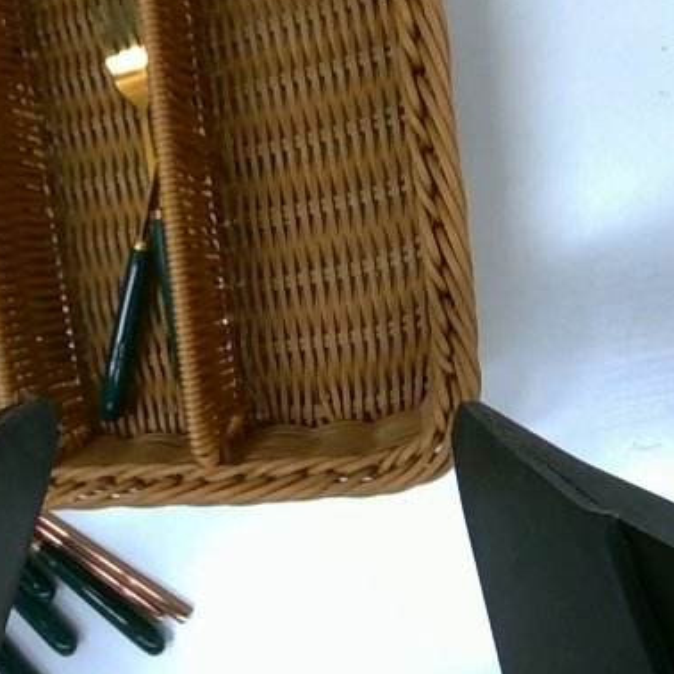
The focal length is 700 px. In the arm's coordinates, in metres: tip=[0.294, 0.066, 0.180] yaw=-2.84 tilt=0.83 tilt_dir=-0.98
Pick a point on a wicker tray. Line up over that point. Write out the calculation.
Wicker tray: at (291, 20)
Spot straight below the gripper: (375, 343)
Offset right in the image ≈ -0.036 m
Offset up in the image ≈ 0.135 m
Image right, in the arm's axes = (cos(yaw), sin(yaw)) = (cos(-2.84), sin(-2.84)) = (-0.955, -0.297)
Image up, in the arm's axes = (-sin(yaw), cos(yaw)) = (0.297, -0.955)
Move = offset right × image right + offset up × image up = -0.036 × (-0.955, -0.297) + 0.135 × (0.297, -0.955) = (0.074, -0.118) m
Target = tip + move = (0.294, 0.066) + (0.074, -0.118) = (0.368, -0.052) m
Length of the move = √(0.074² + (-0.118)²) = 0.139 m
Lined up to begin with (within 0.02 m)? 0.139 ≥ 0.02, so no
